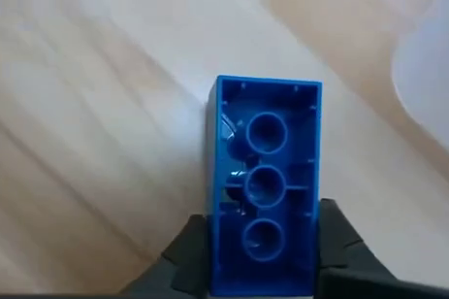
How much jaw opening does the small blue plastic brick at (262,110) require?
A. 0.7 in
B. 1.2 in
B.
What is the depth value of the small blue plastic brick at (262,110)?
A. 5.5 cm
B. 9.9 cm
B.
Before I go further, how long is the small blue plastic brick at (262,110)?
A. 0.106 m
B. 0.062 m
B.
